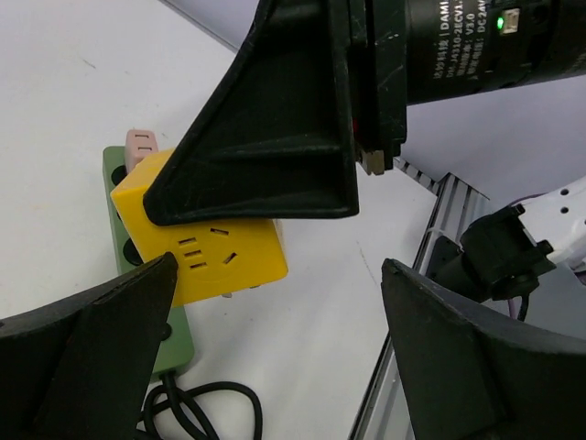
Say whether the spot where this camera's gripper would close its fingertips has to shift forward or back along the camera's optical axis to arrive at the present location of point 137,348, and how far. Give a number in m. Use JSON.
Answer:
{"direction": "back", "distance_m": 0.035}

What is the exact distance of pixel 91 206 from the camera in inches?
14.50

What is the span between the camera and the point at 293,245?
0.440 meters

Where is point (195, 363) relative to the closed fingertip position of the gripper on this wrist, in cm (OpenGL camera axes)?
(-8.0, -10.8, -16.9)

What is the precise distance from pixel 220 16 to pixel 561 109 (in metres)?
0.628

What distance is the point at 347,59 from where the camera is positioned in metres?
0.106

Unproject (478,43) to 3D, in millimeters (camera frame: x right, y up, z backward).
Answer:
(66, 63, -125)

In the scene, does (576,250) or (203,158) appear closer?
(203,158)

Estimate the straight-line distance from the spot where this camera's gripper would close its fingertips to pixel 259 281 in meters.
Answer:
0.014

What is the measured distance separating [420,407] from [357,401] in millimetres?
280

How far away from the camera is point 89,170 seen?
0.392 meters

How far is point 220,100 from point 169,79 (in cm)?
48.9

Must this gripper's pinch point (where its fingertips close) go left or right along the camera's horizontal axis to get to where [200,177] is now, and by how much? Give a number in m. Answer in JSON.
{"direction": "left", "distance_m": 0.027}

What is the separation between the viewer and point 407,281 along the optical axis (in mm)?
116

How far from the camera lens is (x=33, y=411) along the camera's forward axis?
7.0cm

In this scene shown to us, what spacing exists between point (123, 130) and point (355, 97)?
39.9cm

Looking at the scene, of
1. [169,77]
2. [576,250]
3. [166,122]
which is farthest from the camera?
[169,77]

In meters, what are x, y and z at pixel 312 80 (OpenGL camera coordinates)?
(0.007, 0.045, -0.114)

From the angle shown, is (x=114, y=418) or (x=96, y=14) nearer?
(x=114, y=418)

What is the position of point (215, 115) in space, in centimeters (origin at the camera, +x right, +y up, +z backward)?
(-2.5, 3.5, -11.8)

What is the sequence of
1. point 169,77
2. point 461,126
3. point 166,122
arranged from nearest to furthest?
point 166,122 → point 169,77 → point 461,126

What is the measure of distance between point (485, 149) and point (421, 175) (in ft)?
0.383

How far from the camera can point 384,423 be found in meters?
0.348

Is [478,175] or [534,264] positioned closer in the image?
[534,264]

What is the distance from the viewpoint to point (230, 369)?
1.070 feet

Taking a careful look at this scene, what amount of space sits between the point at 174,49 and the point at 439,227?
0.522m

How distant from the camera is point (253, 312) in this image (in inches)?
14.49
